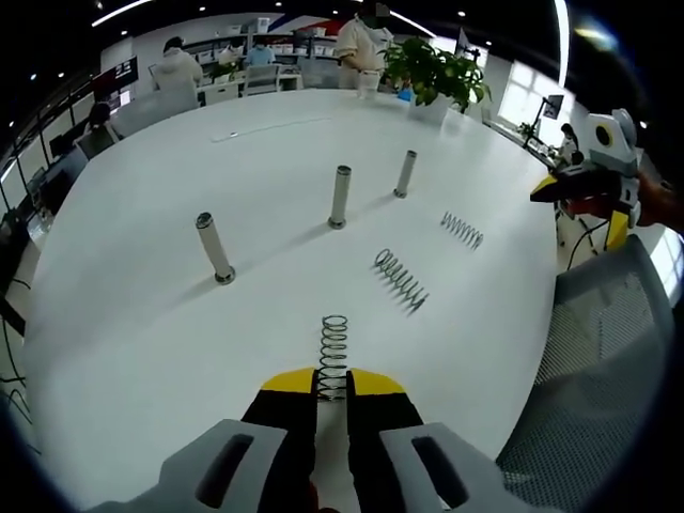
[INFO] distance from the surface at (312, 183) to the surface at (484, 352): 9.9 inches
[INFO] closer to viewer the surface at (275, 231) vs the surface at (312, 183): the surface at (275, 231)
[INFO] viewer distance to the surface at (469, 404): 4.5 inches
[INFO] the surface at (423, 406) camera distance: 4.5 inches
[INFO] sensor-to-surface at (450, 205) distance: 10.5 inches
